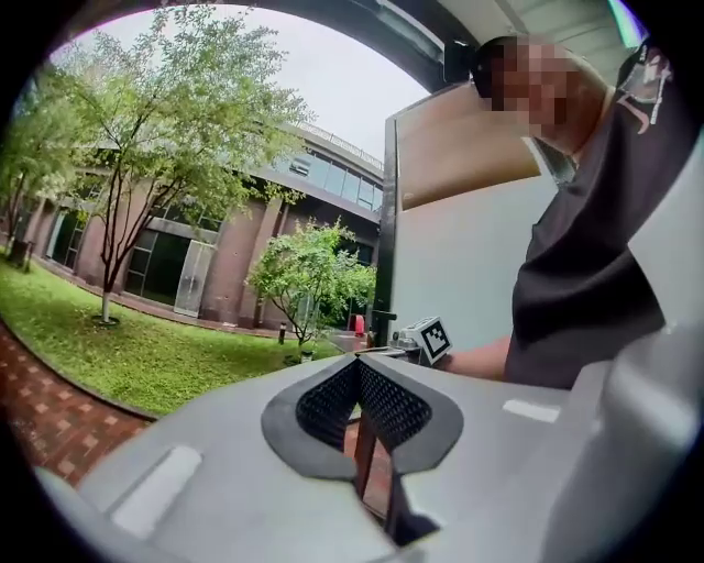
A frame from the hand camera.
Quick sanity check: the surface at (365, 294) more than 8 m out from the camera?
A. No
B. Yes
A
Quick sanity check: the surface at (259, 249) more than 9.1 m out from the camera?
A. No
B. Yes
A
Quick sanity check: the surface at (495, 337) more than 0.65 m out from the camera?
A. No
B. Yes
A
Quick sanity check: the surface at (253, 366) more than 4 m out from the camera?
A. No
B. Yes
A
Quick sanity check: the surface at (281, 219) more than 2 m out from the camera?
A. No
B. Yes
B
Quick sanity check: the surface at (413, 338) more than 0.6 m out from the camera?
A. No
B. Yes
A
